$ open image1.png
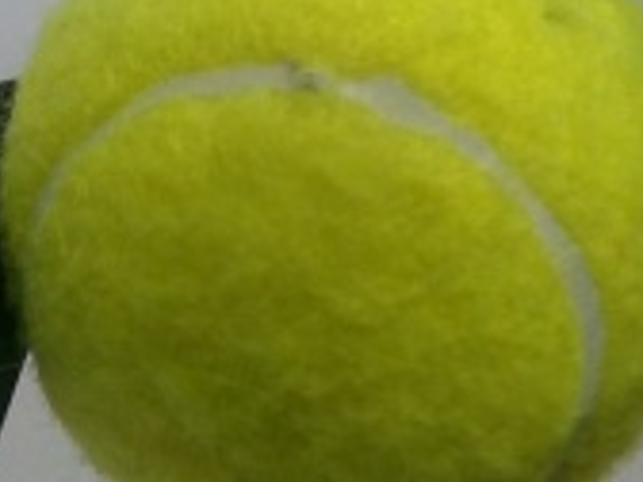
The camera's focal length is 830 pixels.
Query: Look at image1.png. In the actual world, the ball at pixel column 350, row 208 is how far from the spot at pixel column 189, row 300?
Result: about 15 mm
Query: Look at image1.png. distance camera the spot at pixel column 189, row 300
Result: about 67 mm
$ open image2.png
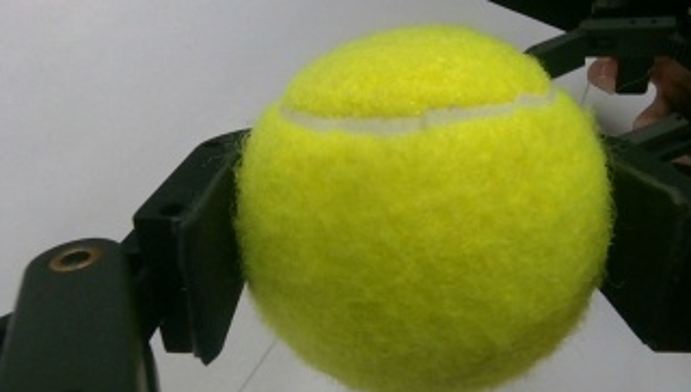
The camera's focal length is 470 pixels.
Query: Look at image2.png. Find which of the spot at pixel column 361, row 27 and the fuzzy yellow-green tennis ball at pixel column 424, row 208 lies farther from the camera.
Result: the spot at pixel column 361, row 27
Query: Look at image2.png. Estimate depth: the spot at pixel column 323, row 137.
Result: about 67 mm
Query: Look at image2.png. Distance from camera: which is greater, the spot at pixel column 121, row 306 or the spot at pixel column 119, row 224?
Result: the spot at pixel column 119, row 224
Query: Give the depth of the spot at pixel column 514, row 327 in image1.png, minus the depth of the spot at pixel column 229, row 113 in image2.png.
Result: -231 mm
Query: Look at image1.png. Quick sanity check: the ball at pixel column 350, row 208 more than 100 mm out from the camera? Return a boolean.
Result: false
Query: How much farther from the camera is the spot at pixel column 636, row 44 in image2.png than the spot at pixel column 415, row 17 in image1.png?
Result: 194 mm
